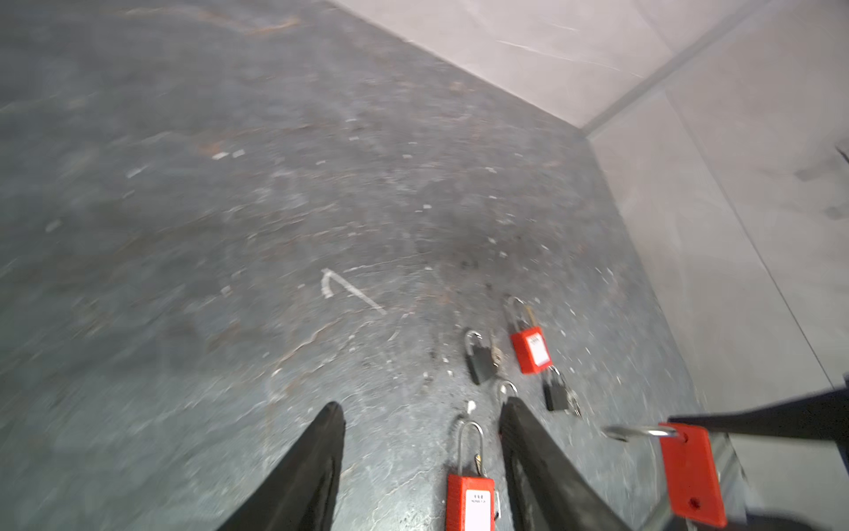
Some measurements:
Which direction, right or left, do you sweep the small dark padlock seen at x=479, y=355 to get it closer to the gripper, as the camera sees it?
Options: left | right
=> left
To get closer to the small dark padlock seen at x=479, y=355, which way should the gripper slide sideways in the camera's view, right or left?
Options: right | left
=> right
